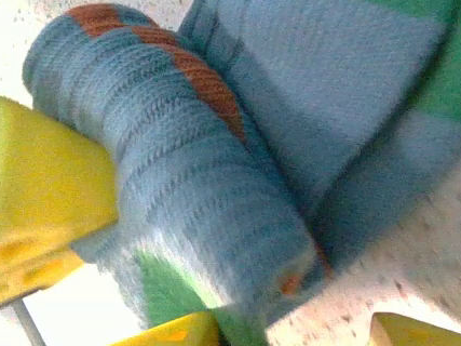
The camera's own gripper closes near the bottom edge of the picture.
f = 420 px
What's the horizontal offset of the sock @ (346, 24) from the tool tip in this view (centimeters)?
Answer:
1.2 centimeters to the right
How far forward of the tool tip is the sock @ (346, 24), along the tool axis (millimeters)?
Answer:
39 millimeters
